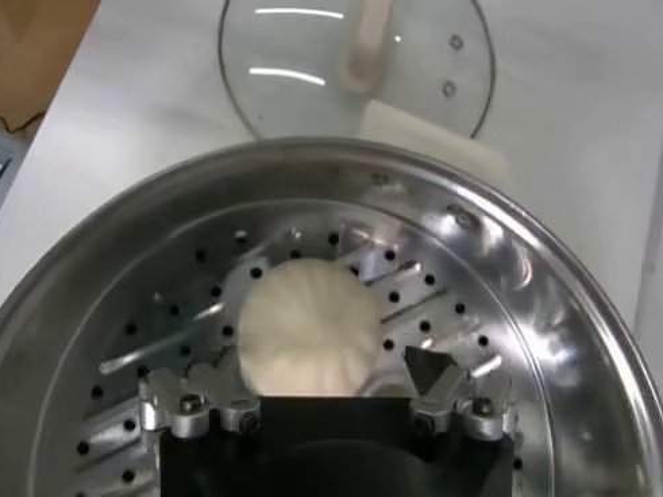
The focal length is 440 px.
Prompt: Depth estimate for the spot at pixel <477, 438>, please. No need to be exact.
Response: Approx. 0.15 m

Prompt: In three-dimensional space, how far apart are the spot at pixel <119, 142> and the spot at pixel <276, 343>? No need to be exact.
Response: Approx. 0.29 m

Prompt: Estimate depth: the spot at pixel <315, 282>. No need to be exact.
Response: Approx. 0.22 m

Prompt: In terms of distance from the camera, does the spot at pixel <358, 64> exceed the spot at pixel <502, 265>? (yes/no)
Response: Yes

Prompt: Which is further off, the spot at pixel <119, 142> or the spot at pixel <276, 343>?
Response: The spot at pixel <119, 142>

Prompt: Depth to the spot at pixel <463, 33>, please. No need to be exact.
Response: Approx. 0.48 m

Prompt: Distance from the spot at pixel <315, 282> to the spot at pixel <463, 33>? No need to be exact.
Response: Approx. 0.38 m

